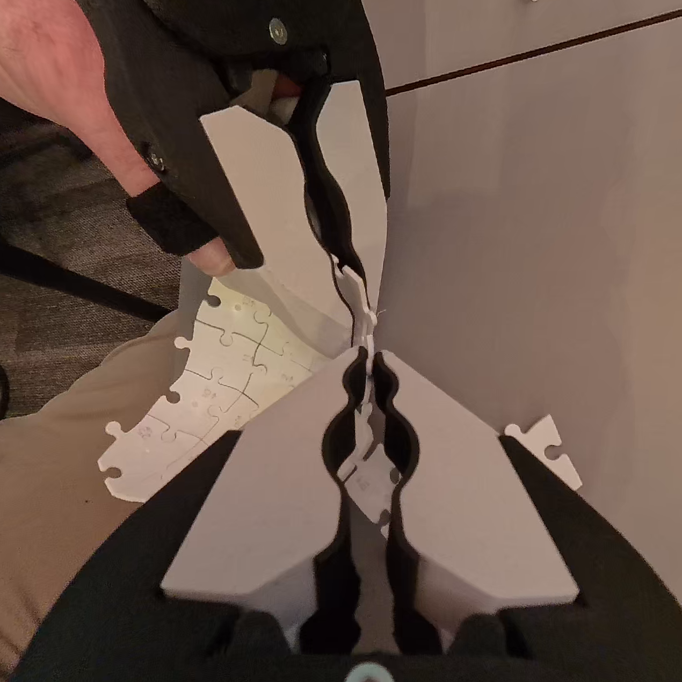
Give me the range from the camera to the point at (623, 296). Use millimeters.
about 156 mm

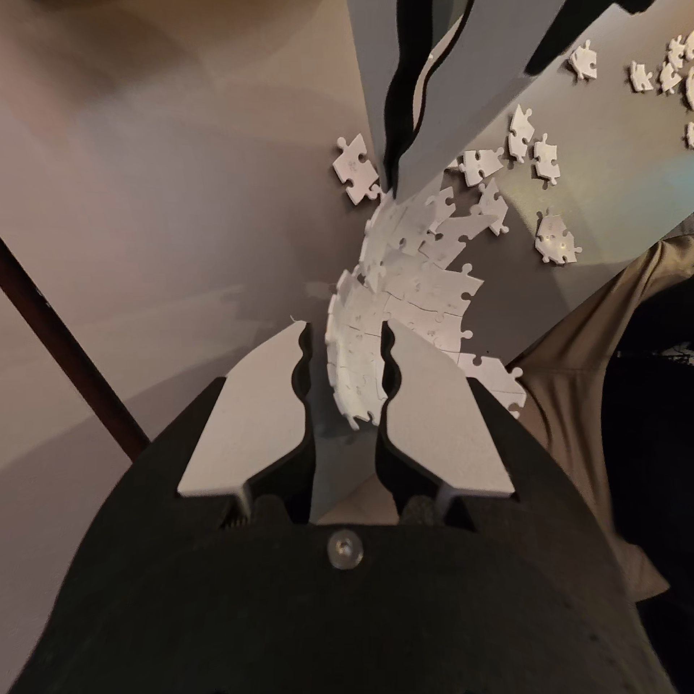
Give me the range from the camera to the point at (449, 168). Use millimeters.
about 210 mm

